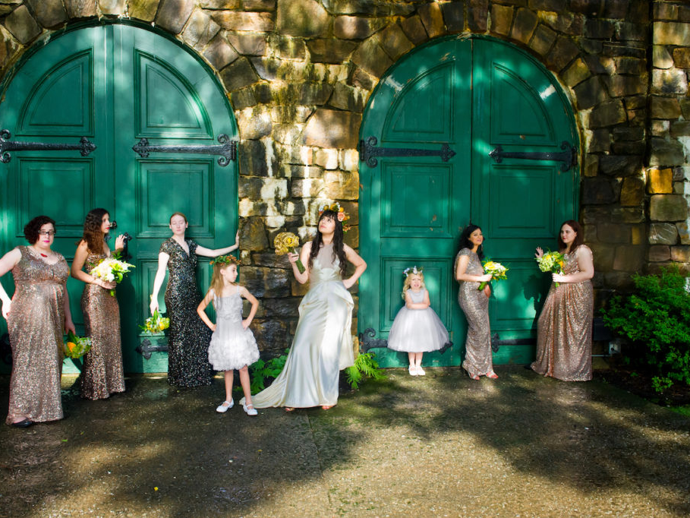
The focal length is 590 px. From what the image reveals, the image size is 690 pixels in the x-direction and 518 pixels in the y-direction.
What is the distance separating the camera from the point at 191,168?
233 inches

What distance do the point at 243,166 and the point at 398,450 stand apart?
3.12 metres

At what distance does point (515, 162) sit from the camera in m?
6.51

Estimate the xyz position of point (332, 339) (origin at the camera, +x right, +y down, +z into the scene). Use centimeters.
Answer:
(-11, 69, 507)

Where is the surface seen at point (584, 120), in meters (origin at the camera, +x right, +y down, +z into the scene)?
(2.63, -1.52, 6.54)

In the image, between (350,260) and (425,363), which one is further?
(425,363)

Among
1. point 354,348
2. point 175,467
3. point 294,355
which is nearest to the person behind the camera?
point 175,467

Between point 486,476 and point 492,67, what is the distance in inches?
172

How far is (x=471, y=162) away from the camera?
21.0 feet

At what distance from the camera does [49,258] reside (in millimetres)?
4727

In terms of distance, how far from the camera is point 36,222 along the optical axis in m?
4.67

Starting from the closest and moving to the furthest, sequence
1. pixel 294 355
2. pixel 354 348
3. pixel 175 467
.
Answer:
pixel 175 467 < pixel 294 355 < pixel 354 348

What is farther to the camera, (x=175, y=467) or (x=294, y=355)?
(x=294, y=355)

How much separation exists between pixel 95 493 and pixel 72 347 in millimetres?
1634

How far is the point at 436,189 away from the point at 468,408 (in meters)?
2.38

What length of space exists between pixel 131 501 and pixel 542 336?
4428mm

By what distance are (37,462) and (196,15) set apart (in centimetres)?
421

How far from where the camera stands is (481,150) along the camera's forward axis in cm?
641

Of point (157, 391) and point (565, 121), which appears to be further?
point (565, 121)

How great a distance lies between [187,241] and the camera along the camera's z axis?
18.9 feet

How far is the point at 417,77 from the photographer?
624cm

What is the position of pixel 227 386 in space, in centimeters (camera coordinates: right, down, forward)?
(-98, 107, 490)

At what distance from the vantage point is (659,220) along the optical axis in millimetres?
6527
